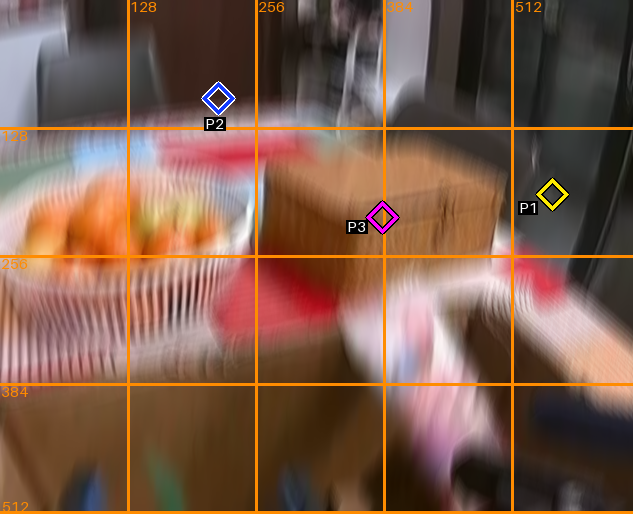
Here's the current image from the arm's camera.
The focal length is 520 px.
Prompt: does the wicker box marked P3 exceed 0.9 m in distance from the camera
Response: no

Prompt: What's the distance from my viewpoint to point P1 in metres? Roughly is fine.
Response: ~1.62 m

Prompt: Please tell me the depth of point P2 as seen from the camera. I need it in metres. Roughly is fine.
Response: ~2.36 m

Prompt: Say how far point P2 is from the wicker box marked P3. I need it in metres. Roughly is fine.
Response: ~2.08 m

